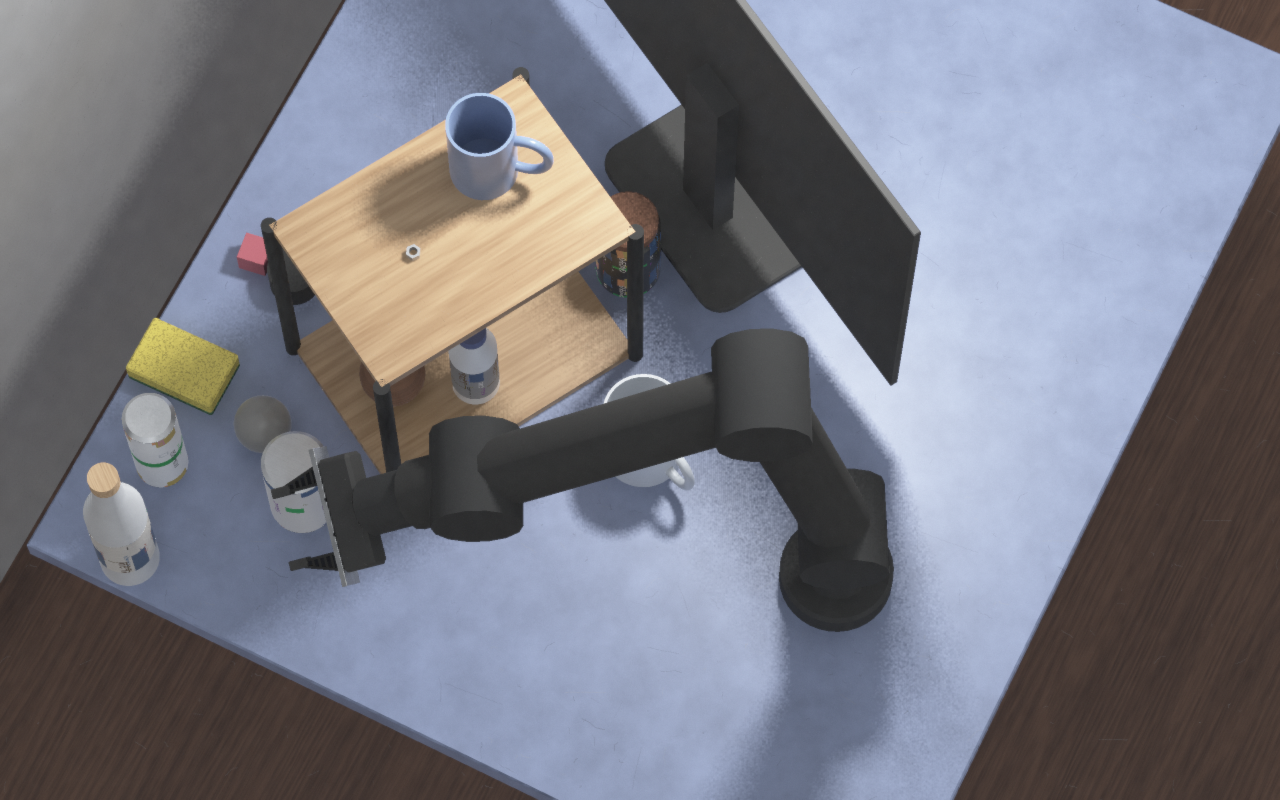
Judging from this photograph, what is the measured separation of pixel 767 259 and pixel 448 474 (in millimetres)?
586

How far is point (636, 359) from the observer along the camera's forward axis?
4.259 m

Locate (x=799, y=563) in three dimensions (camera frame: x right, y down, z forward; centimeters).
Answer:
(15.4, 15.7, 402.6)

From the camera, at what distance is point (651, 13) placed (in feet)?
13.662

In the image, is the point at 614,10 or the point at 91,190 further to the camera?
the point at 91,190

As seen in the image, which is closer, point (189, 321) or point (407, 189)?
point (407, 189)

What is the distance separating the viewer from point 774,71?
12.794 feet

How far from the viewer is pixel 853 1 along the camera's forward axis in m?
4.415

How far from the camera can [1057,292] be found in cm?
429.4

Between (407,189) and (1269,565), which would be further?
(1269,565)

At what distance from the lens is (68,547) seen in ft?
13.748

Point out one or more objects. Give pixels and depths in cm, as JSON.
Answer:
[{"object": "can", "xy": [283, 470], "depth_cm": 409.1}, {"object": "sponge", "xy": [183, 366], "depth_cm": 423.4}]

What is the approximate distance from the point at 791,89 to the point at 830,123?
6.7 cm

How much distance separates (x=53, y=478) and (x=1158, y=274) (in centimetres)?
141.2

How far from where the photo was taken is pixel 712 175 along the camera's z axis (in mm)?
4190

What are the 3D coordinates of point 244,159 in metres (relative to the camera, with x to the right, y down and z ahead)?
(-0.485, -0.295, 5.128)

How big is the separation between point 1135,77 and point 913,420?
45.5 cm

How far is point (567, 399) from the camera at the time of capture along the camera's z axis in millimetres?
4250
